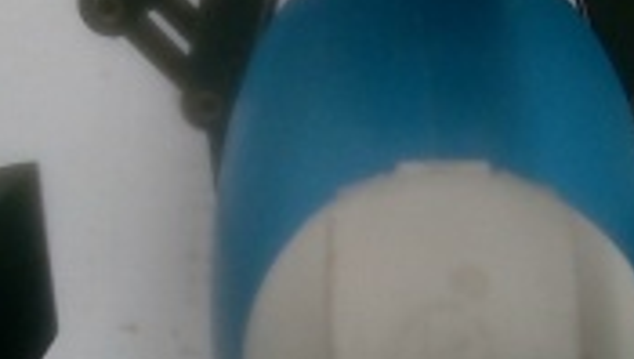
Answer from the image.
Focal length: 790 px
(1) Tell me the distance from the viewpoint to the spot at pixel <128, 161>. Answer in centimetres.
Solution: 38.5 centimetres
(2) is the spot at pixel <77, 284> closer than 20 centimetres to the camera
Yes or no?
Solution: No
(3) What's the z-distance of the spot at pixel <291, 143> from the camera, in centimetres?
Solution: 7.0 centimetres
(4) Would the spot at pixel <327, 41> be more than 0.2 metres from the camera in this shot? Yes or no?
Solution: No
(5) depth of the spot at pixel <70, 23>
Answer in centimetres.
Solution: 39.8 centimetres
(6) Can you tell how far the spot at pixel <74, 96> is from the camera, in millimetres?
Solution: 393 millimetres
